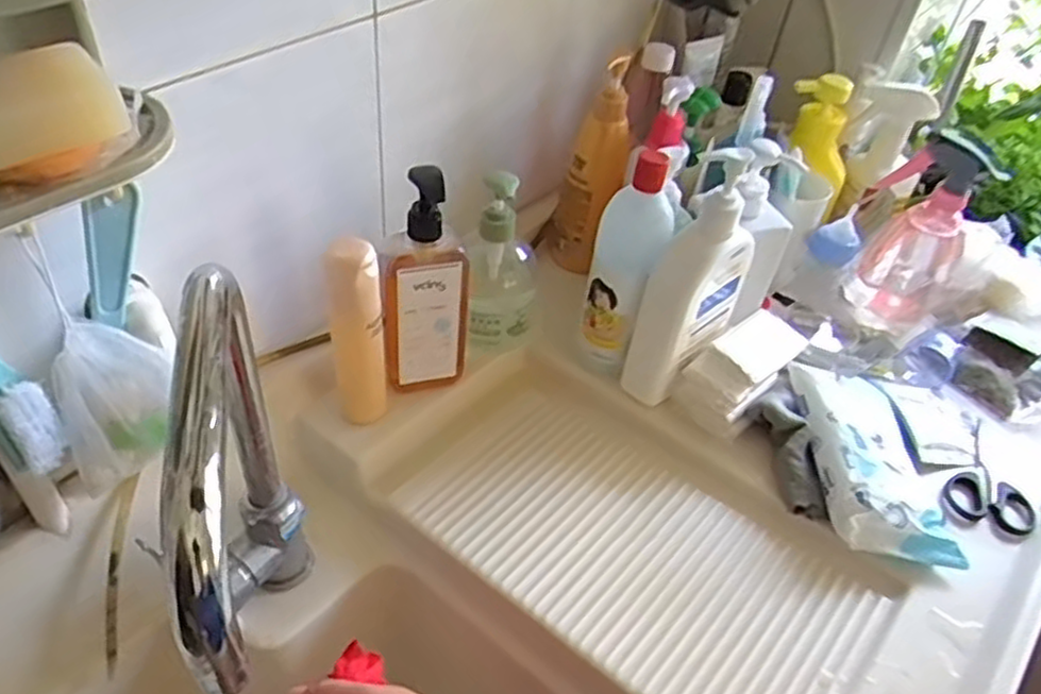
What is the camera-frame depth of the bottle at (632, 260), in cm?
66.1
